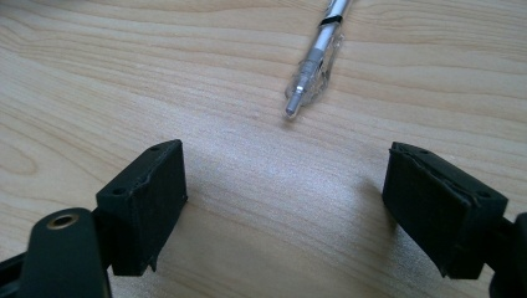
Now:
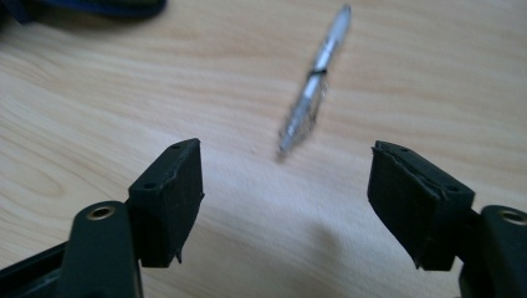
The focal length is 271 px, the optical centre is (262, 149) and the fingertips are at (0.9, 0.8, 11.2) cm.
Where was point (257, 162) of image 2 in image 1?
[260, 128]
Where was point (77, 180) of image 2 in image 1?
[53, 155]
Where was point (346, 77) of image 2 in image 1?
[365, 27]
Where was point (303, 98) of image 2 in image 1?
[314, 53]
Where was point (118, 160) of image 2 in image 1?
[99, 132]
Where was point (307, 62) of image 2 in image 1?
[318, 12]
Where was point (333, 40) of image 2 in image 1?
out of view
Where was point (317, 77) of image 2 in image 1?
[330, 27]
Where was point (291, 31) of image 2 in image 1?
out of view
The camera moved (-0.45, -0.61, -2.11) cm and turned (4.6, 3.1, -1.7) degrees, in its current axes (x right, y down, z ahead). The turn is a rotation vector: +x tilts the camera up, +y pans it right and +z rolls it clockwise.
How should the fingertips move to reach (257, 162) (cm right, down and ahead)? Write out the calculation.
Same point in image 1: (260, 128)
Lens distortion: small
With the camera's turn undone = (260, 128) rotated by (-4.6, -3.1, 1.7) degrees = (246, 150)
Disparity in y = 150 - 162 = -12 px
Pixels from centre = 150 - 149 = 1 px
Depth = (focal length · move down - pixels from centre · move ahead) / disparity = (271 · (-0.61) - 1 · (-2.11)) / (-12) = (-165.31 - (-2.11)) / (-12) = -163.2 / (-12) = 13.6 cm
Right of the camera = (x - centre x) · depth / focal length = (257 - 262) · 13.6 / 271 = -0.3 cm
Down from the camera = (y - centre y) · depth / focal length = (162 - 149) · 13.6 / 271 = 0.7 cm
Offset = (right, down, depth) - fingertips = (-0.3, 0.7, 13.6) - (0.9, 0.8, 11.2) = (-1.2, -0.1, 2.4) cm
Is that point where the fingertips would close? no
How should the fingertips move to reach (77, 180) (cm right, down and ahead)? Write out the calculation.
Same point in image 1: (53, 155)
Lens distortion: small
With the camera's turn undone = (53, 155) rotated by (-4.6, -3.1, 1.7) degrees = (27, 171)
Disparity in x = 27 - 77 = -50 px
Pixels from centre = 27 - 262 = -235 px
Depth = (focal length · move right - pixels from centre · move ahead) / disparity = (271 · (-0.45) - (-235) · (-2.11)) / (-50) = (-121.95 - 495.85) / (-50) = -617.8 / (-50) = 12.4 cm
Right of the camera = (x - centre x) · depth / focal length = (77 - 262) · 12.4 / 271 = -8.5 cm
Down from the camera = (y - centre y) · depth / focal length = (180 - 149) · 12.4 / 271 = 1.4 cm
Offset = (right, down, depth) - fingertips = (-8.5, 1.4, 12.4) - (0.9, 0.8, 11.2) = (-9.4, 0.6, 1.2) cm
Is that point where the fingertips would close? no
